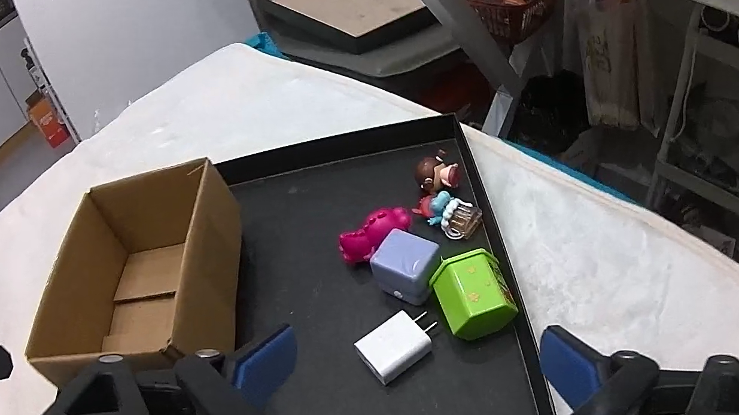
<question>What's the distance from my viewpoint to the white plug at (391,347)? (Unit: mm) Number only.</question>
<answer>306</answer>
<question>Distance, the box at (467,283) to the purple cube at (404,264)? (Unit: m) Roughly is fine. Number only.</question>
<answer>0.05</answer>
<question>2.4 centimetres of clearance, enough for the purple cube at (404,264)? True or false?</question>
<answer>false</answer>
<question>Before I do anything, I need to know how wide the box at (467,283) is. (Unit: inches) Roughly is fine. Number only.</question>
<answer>2</answer>
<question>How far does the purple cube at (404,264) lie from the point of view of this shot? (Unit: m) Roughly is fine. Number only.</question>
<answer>0.33</answer>
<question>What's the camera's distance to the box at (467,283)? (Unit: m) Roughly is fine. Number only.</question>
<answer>0.30</answer>
